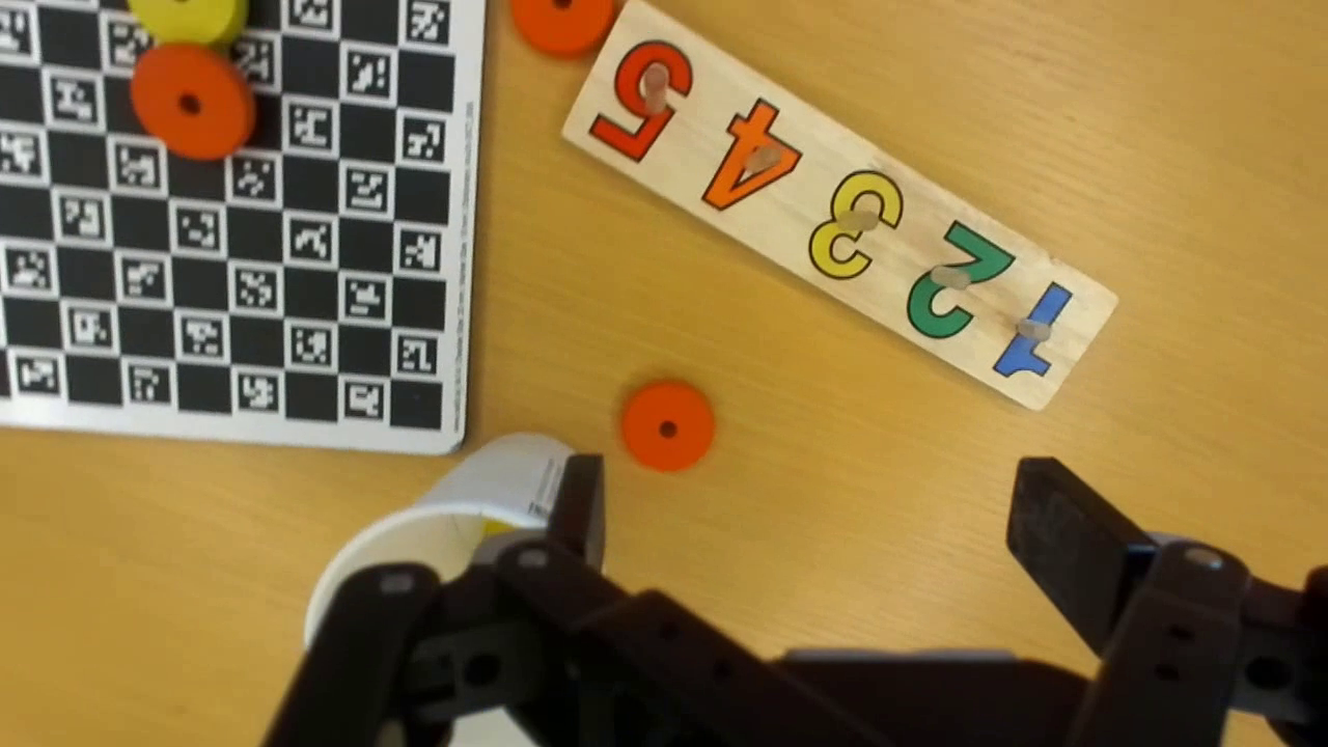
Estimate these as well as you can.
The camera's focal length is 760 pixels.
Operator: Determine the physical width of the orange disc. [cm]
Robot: Roughly 3.9 cm.
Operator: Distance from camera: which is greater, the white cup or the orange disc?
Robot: The orange disc, I'd say.
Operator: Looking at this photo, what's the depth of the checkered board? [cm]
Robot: 28.3 cm.
